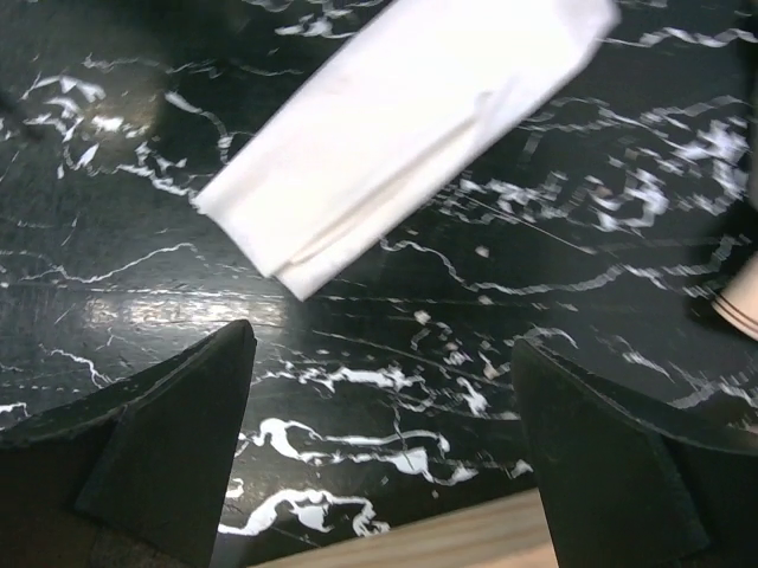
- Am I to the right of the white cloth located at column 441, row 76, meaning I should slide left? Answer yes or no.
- no
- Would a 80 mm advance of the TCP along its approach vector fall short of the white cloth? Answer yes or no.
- yes
